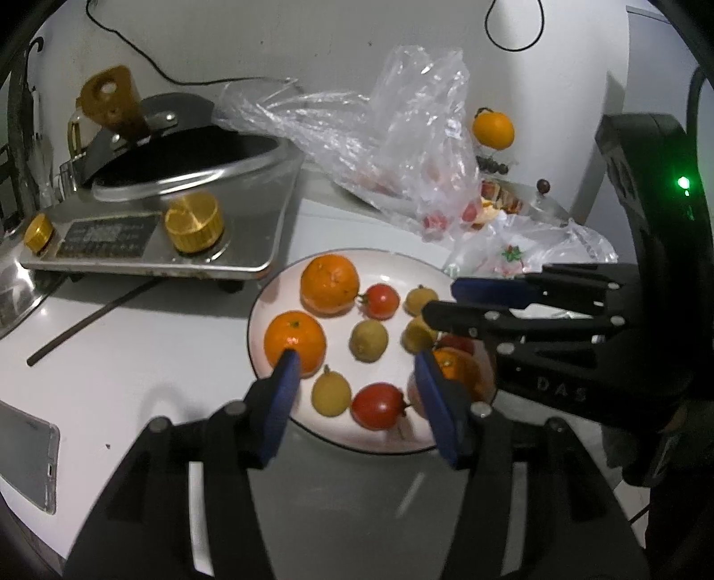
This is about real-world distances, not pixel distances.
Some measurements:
spatial distance the spot at x=158, y=413 to the spot at x=506, y=418: 19.3 centimeters.
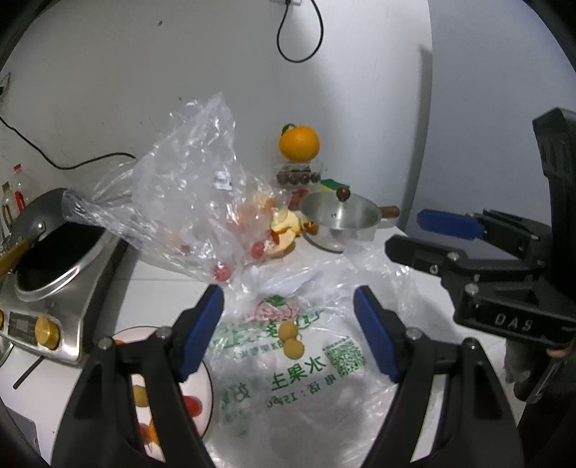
spatial distance the spot at x=377, y=158 to the spot at x=174, y=253: 71.9 centimeters.
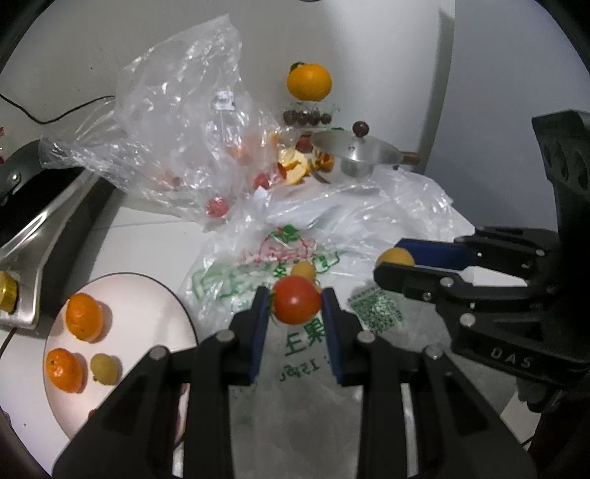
spatial distance the spot at x=314, y=299 to the spot at x=326, y=202: 13.6 centimeters.
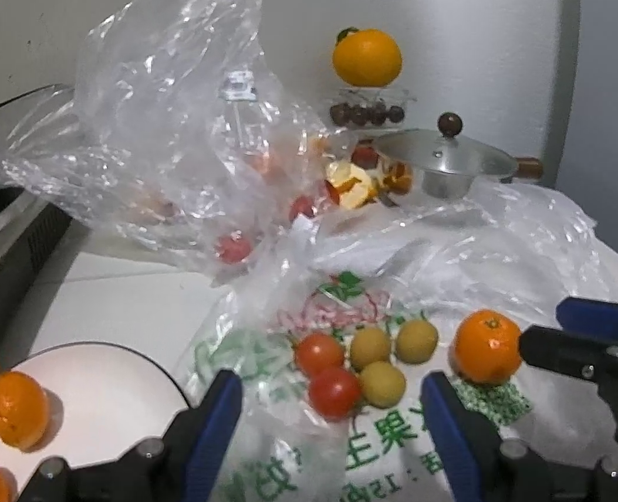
spatial distance the spot at x=368, y=338 to the spot at x=225, y=238: 15.1 centimeters.
